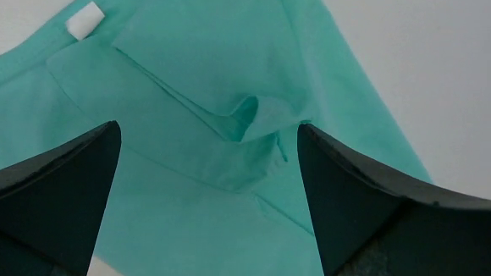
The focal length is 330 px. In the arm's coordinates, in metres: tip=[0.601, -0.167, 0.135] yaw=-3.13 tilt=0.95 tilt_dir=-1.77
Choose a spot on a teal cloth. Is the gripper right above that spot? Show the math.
Teal cloth: pixel (216, 51)
Where the gripper would land: (174, 118)
Error right in the picture: about 0.032 m
Error up in the picture: about 0.054 m
Picture right, in the arm's axes = (cos(yaw), sin(yaw)) = (cos(-3.13), sin(-3.13)) = (-1.000, -0.012)
Picture up, in the arm's axes = (-sin(yaw), cos(yaw)) = (0.012, -1.000)
Move = error right * picture right + error up * picture up = 0.032 * (-1.000, -0.012) + 0.054 * (0.012, -1.000) = (-0.031, -0.054) m
Goal = tip + move = (0.601, -0.167) + (-0.031, -0.054) = (0.570, -0.221) m
Length of the move = sqrt((-0.031)^2 + (-0.054)^2) = 0.062 m
Lined up (within 0.02 m)? 0.062 >= 0.02, so no
